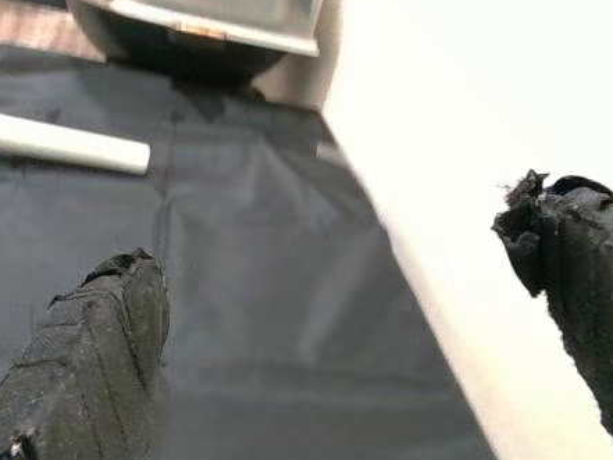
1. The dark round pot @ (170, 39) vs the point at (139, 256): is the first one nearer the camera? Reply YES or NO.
NO.
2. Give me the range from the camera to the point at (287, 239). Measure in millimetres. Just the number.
463
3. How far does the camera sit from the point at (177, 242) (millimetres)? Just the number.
401
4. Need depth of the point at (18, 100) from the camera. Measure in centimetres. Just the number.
48.9
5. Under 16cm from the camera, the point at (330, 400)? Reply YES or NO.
NO.
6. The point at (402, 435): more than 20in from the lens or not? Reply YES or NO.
NO.
